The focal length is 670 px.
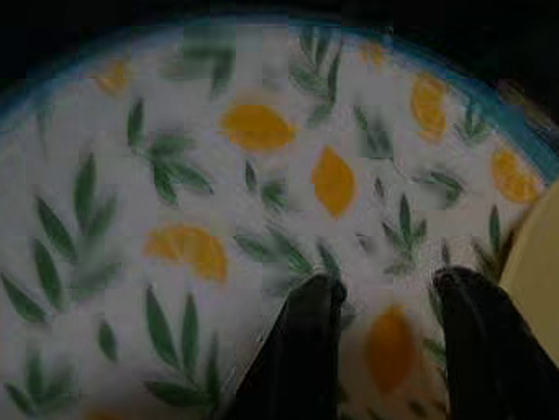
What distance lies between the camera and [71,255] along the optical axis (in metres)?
0.129

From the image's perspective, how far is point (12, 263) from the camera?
0.413 feet

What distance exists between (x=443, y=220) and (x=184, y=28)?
8.0 centimetres

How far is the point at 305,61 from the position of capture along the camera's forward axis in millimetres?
166

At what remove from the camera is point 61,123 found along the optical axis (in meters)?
0.138

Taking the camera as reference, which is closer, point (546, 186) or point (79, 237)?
point (79, 237)

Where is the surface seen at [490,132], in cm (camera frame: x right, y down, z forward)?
(6.0, -2.2, 18.2)

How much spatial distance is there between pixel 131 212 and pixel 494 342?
0.268ft

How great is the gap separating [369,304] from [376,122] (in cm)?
4.8

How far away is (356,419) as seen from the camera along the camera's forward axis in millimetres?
146

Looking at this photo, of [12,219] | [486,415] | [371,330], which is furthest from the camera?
[371,330]

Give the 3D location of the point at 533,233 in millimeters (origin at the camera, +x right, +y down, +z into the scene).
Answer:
(65, 6, 163)

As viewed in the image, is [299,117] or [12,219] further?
[299,117]

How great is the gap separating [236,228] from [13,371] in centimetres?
5.2

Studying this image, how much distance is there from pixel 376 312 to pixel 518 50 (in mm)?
133

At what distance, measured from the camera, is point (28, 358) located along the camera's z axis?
11.9 centimetres

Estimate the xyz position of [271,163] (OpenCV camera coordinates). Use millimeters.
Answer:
(-2, -11, 156)

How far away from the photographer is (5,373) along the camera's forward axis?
119 millimetres

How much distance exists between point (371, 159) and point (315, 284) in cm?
6.7

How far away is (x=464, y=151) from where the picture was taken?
6.99 inches

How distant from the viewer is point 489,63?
0.227 m

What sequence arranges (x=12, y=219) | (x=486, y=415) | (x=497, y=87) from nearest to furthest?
(x=486, y=415), (x=12, y=219), (x=497, y=87)
